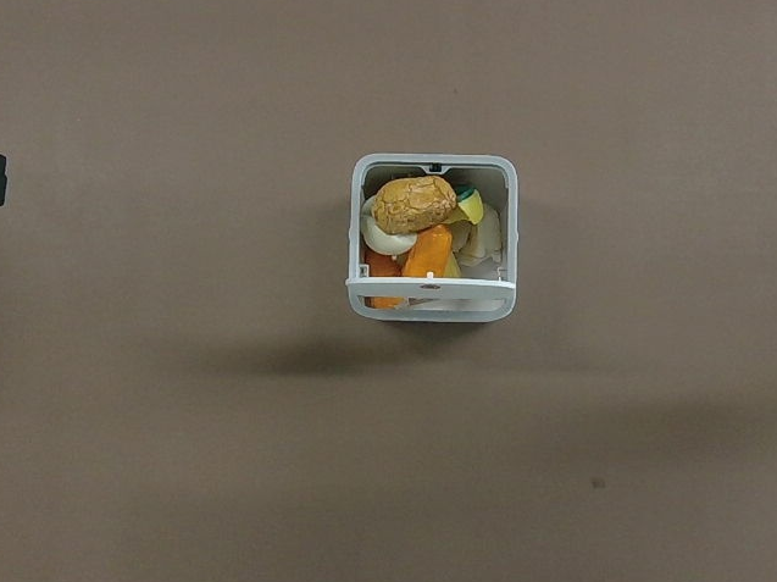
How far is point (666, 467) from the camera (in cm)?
85.4
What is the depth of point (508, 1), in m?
0.92
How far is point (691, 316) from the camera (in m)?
0.88
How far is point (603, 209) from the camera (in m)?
0.89
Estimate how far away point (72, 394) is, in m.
0.85
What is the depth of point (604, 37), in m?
0.92
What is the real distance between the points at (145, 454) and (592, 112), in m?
0.58
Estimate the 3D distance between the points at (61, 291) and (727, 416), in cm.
69.8
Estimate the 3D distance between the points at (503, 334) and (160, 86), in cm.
45.3
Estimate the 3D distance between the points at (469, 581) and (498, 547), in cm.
4.4
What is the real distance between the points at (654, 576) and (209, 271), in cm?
55.4
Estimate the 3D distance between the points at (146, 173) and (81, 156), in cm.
7.2
